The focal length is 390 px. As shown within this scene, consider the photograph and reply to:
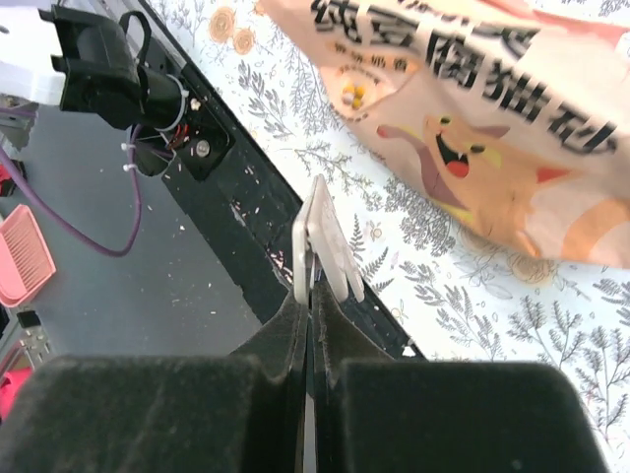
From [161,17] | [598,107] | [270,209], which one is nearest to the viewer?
[598,107]

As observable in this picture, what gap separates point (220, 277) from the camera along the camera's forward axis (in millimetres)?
443

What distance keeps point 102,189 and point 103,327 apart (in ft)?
0.65

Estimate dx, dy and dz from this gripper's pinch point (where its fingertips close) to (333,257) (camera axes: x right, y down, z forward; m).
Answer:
(0.007, -0.013, -0.018)

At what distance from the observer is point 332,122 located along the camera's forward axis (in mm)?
370

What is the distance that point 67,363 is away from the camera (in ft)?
0.11

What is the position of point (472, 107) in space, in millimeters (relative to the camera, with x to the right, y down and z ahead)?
(77, -65, 189)

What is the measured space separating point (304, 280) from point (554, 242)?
14.9 centimetres

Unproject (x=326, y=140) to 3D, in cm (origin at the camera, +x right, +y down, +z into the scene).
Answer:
(1.1, -9.7, 37.3)

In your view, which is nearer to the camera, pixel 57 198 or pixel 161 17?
pixel 161 17

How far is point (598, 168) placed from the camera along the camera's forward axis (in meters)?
0.16

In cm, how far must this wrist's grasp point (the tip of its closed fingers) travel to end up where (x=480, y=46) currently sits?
12.0

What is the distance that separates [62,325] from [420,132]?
2.069 feet

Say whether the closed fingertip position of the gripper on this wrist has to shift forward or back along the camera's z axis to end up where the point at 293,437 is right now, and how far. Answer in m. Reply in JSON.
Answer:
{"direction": "back", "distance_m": 0.088}

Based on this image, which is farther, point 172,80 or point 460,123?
point 172,80

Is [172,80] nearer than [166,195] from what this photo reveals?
Yes

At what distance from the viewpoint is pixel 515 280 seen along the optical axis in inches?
11.75

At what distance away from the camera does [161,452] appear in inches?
1.17

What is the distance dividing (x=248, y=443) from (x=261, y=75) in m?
0.42

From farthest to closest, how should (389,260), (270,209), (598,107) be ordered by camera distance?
(270,209) → (389,260) → (598,107)

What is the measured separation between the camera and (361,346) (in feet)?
0.28

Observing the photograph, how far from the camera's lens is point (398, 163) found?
0.940 feet

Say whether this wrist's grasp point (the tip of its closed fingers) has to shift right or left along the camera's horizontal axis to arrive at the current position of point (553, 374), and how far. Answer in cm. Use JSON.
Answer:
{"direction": "right", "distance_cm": 2.3}

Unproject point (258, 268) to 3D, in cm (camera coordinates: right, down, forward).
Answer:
(-6.1, 3.0, 41.7)

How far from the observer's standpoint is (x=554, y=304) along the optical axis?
286 millimetres

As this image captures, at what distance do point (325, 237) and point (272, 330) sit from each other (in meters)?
0.04

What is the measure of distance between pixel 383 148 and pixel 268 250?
7.28 inches
